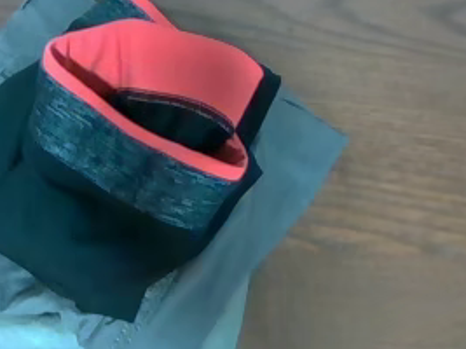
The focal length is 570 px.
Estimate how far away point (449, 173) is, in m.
0.514
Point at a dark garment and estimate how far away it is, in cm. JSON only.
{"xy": [102, 212], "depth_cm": 33.6}
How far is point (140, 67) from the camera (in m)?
0.369
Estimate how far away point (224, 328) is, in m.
0.421
